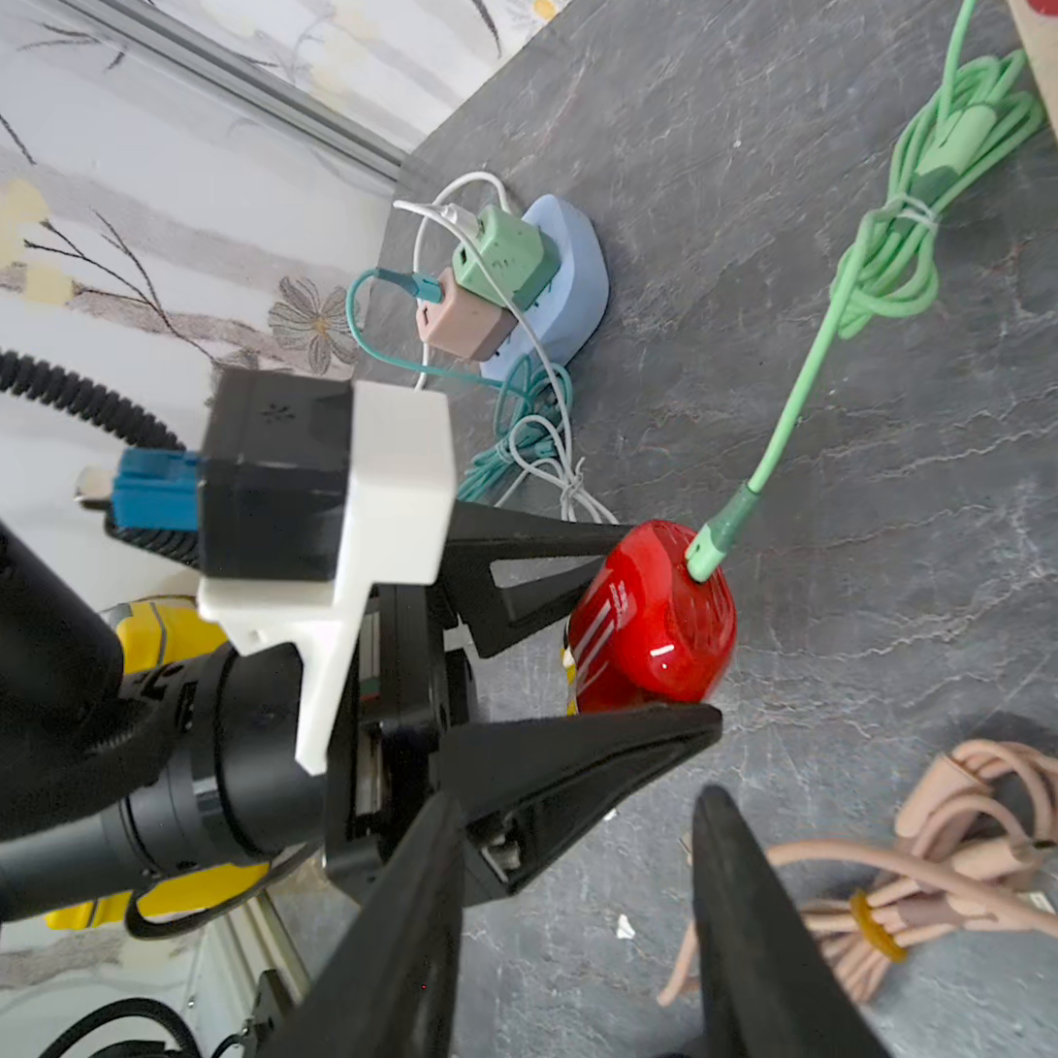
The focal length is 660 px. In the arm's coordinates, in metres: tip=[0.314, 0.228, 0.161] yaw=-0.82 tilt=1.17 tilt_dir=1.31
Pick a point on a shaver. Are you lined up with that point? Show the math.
Shaver: pixel (648, 632)
Spot straight below the gripper: (971, 815)
Error right in the picture: about -0.037 m
Error up in the picture: about 0.040 m
Picture right, in the arm's axes = (cos(yaw), sin(yaw)) = (cos(-0.82), sin(-0.82)) = (0.682, -0.731)
Picture up, in the arm's axes = (-sin(yaw), cos(yaw)) = (0.731, 0.682)
Move = error right * picture right + error up * picture up = -0.037 * (0.682, -0.731) + 0.040 * (0.731, 0.682) = (0.004, 0.054) m
Target = tip + move = (0.314, 0.228) + (0.004, 0.054) = (0.318, 0.282) m
Length of the move = sqrt(0.004^2 + 0.054^2) = 0.054 m
Lined up (within 0.02 m)? 0.054 >= 0.02, so no
